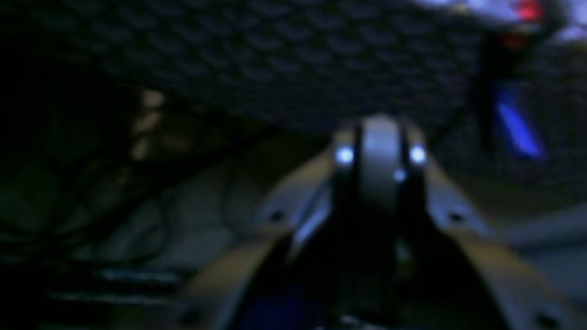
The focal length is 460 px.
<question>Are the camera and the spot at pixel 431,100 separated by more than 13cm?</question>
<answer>yes</answer>
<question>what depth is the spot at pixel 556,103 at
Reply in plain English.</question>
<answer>Along the camera's viewing axis, the spot at pixel 556,103 is 27.1cm out.</answer>
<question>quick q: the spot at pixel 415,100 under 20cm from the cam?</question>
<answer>no</answer>
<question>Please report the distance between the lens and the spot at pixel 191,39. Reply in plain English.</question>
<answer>Relative to the camera, the spot at pixel 191,39 sits at a depth of 29.0cm.</answer>
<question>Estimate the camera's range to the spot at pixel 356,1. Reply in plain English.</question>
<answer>The range from the camera to the spot at pixel 356,1 is 24.2cm.</answer>
